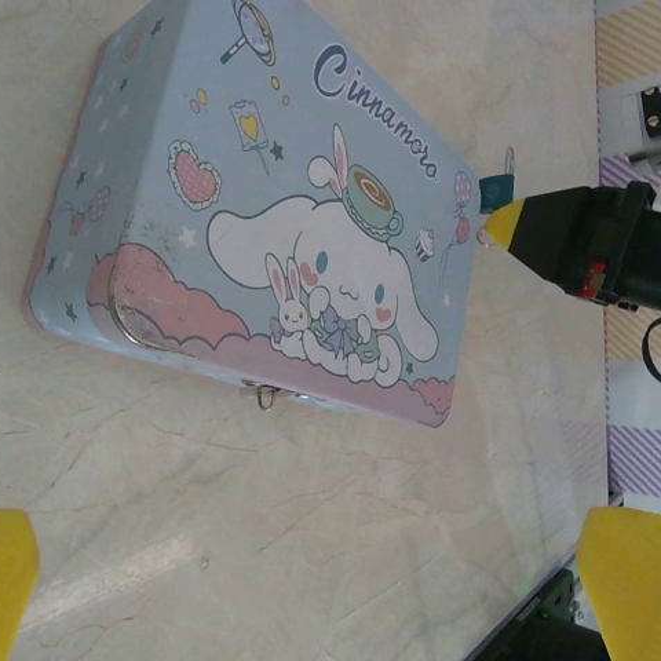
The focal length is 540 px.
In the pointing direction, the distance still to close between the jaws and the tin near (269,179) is 4 inches.
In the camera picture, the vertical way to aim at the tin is up.
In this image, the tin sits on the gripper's left.
